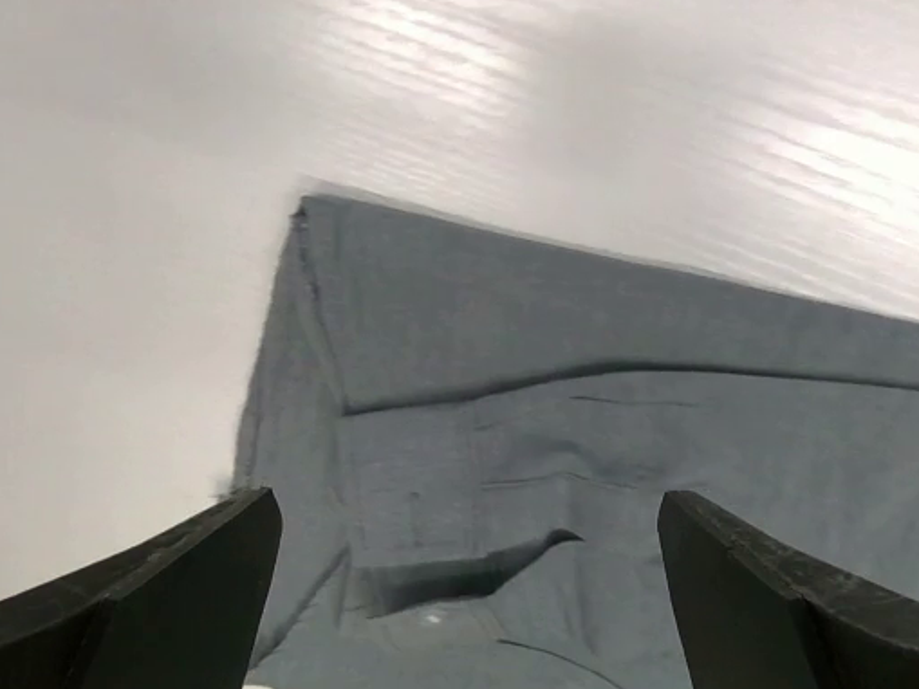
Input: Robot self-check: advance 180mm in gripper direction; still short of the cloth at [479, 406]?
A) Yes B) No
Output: B)
